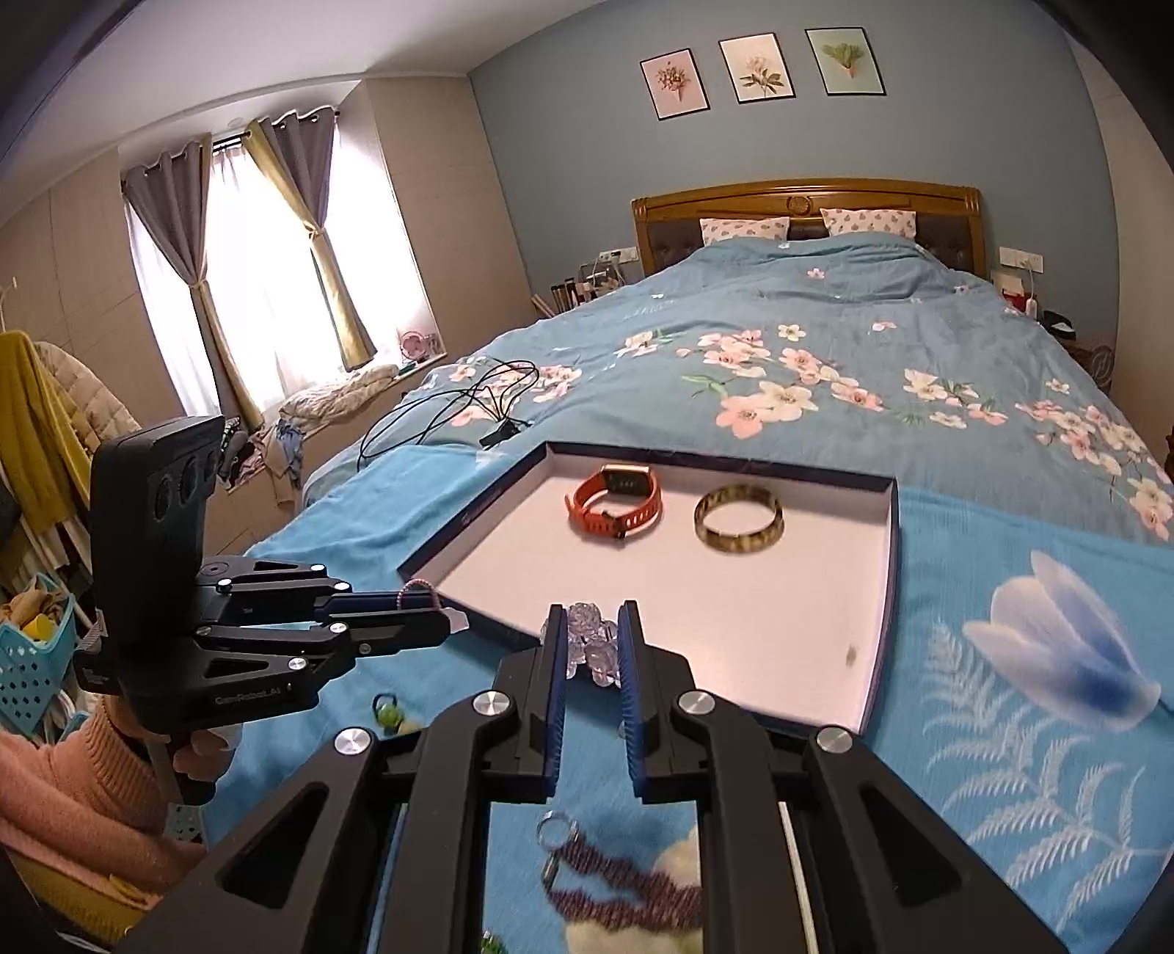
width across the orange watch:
6.9 centimetres
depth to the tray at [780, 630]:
22.3 centimetres
